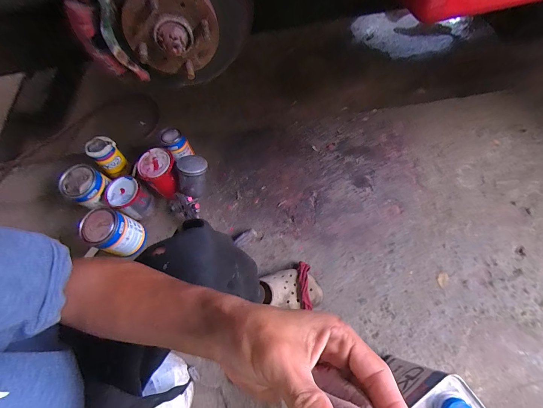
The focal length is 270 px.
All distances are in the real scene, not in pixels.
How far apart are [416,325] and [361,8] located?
1.28m

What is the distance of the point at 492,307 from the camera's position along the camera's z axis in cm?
68.5

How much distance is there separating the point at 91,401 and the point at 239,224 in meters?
0.53

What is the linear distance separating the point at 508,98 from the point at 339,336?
1288 mm

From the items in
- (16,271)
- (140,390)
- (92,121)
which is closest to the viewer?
(16,271)

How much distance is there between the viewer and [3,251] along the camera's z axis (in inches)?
8.86

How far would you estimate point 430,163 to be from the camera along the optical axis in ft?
2.89

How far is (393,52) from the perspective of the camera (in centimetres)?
133.7

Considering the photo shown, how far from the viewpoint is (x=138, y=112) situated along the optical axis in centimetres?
120.2

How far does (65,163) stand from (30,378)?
105.3 cm

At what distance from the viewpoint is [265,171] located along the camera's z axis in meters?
0.89

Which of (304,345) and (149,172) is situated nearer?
(304,345)

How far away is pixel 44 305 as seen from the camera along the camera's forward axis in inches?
9.63

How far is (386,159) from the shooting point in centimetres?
89.7

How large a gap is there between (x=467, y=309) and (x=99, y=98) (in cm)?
146.4

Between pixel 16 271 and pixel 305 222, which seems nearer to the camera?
pixel 16 271

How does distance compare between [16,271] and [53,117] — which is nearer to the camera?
[16,271]

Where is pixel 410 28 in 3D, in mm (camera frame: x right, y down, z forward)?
(699, -881, 1381)

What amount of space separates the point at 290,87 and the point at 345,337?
4.134ft

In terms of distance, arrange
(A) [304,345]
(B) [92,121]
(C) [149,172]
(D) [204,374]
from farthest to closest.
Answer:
(B) [92,121] > (C) [149,172] > (D) [204,374] > (A) [304,345]

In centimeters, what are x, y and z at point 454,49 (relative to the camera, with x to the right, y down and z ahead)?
(90.9, -76.5, 136.0)

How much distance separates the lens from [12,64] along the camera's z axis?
3.060 feet

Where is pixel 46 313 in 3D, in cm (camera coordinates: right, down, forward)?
(-20.3, 9.9, 24.8)
